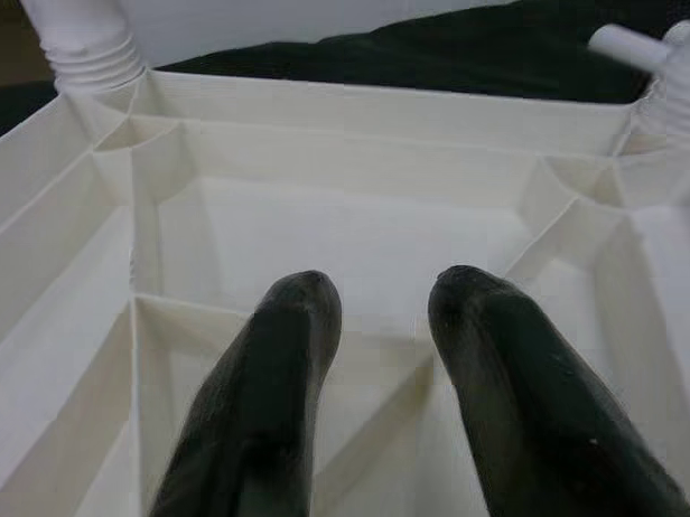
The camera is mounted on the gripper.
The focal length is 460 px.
From where the camera is, is the spot at (310,285) the more distant one compared to the spot at (159,91)? Answer: no
What's the range from the camera to the spot at (458,335)? Tell me briefly. Answer: Approximately 81 mm.
does the spot at (180,451) exceed 26 mm in distance from the camera Answer: yes
Less than 50 mm from the camera: is that where the spot at (447,364) is? Answer: no
Guess how far the spot at (285,363) is from the lens. Tell me briefly. Answer: It's about 62 mm away.
I need to know if the spot at (272,320) is closer than 200 mm to the camera. Answer: yes
